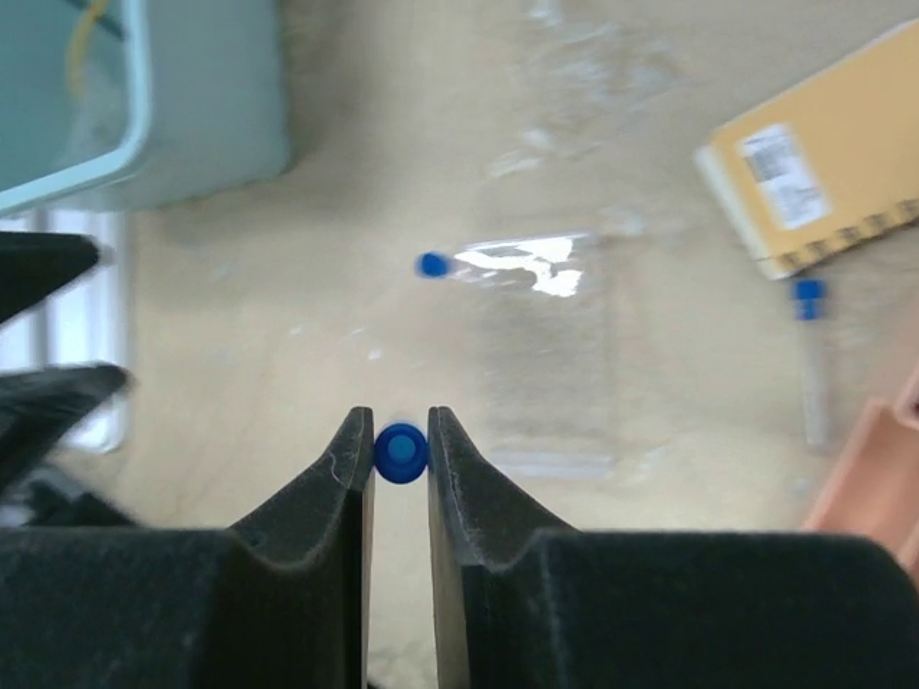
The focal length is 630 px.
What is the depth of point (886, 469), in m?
0.266
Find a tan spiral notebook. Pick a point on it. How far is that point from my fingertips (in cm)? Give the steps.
Where the fingertips would meet: at (401, 418), depth ~ 15.0 cm
Tan spiral notebook: at (873, 145), depth ~ 27.9 cm
Forward = object depth - fingertip depth = 27.9 - 15.0 = 12.9 cm
Right of the fingertips ~ 21.2 cm
Down from the fingertips ~ -10.9 cm
Total distance = sqrt(forward**2 + right**2 + down**2) = sqrt(12.9**2 + 21.2**2 + (-10.9)**2) = 27.1 cm
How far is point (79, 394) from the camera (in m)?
0.205
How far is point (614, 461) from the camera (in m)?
0.357
